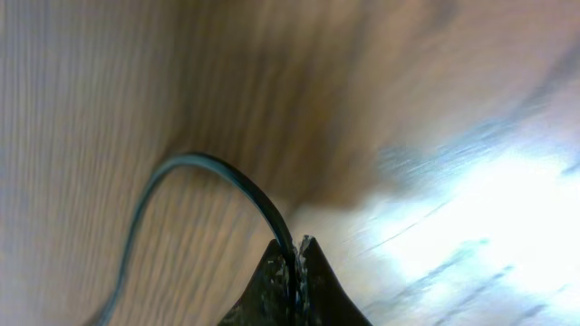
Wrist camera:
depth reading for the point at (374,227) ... 11.6 cm
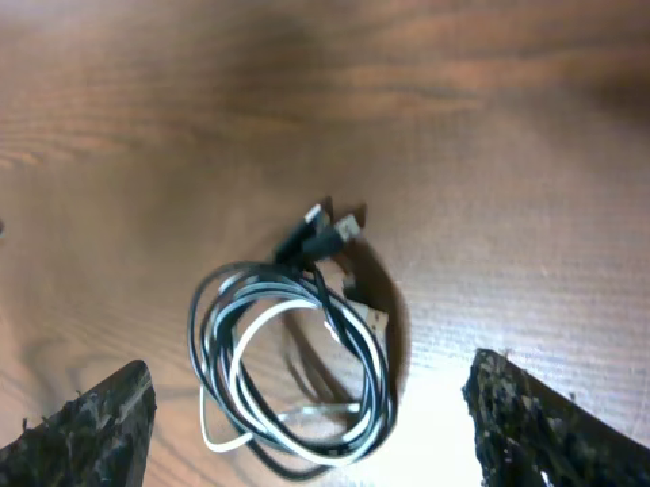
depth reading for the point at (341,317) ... 23.6 cm
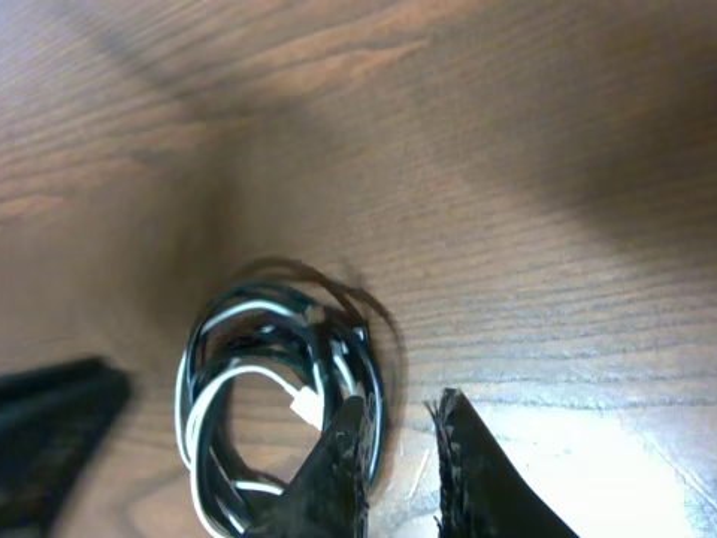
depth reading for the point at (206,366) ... 27.1 cm
